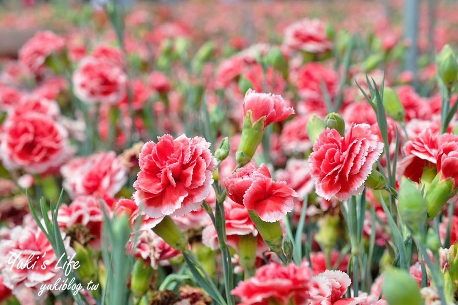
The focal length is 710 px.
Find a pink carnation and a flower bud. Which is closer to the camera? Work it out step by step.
Pink carnation: at (174, 175), depth ~ 43.5 cm
Flower bud: at (412, 207), depth ~ 37.4 cm
Depths: 37.4 < 43.5
Closer to the camera: flower bud
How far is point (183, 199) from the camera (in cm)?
42.6
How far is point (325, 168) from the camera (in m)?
0.433
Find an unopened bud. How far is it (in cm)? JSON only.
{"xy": [141, 278], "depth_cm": 52.9}
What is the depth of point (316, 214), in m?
0.633
